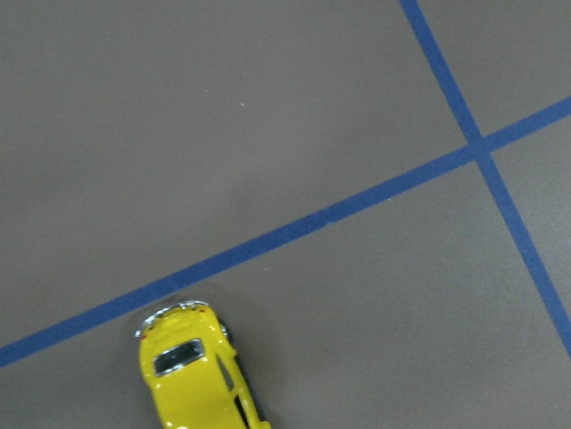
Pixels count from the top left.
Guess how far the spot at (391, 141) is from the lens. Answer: Looks like 256 millimetres.
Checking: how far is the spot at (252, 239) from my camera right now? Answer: Estimated at 247 millimetres.
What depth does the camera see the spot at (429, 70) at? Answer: The camera is 262 millimetres from the spot at (429, 70).
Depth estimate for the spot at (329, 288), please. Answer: Depth: 246 millimetres.
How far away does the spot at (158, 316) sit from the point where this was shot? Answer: Approximately 239 millimetres.
